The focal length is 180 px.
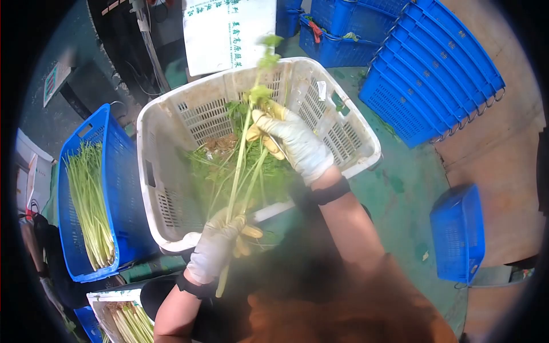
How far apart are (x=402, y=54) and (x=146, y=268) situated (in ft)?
5.58

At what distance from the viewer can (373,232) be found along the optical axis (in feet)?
0.83

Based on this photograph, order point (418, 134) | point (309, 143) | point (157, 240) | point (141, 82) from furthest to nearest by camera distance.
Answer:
point (418, 134)
point (141, 82)
point (157, 240)
point (309, 143)

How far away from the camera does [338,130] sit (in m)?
0.63

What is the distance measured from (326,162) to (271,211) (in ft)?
0.61

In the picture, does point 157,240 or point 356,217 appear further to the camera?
point 157,240

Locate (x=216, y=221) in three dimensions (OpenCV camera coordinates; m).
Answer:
(-0.113, 0.081, 0.270)

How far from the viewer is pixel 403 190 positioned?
865 mm

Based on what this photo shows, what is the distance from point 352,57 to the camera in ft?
3.58

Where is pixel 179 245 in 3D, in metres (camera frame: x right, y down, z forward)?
(-0.237, 0.166, 0.322)

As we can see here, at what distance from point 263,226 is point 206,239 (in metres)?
0.48

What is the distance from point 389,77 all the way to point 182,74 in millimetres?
1330

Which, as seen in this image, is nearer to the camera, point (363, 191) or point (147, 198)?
point (147, 198)

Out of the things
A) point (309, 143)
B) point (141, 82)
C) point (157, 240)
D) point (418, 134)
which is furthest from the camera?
point (418, 134)

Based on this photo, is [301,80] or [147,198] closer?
[147,198]

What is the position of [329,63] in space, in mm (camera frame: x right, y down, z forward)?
(321, -768, 1041)

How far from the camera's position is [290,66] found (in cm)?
57.4

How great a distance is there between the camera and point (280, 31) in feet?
3.20

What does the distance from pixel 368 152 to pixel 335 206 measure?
0.33 meters

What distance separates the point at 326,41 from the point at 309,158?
1.06 metres

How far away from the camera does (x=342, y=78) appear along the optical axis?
108.4cm

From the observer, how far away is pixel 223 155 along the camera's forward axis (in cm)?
77.2

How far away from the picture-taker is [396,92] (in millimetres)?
784
